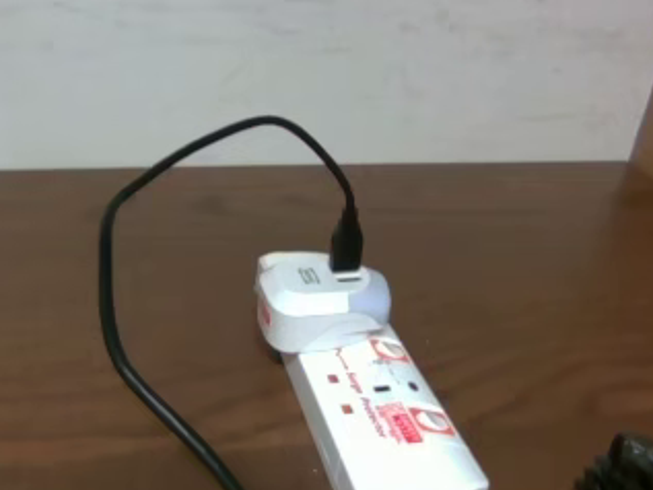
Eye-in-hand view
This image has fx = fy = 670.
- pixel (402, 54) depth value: 0.63 meters
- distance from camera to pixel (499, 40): 0.66 meters
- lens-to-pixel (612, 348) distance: 0.44 meters
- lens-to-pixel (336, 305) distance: 0.35 meters
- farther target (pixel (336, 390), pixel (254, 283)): pixel (254, 283)
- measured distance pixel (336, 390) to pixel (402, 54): 0.39 meters
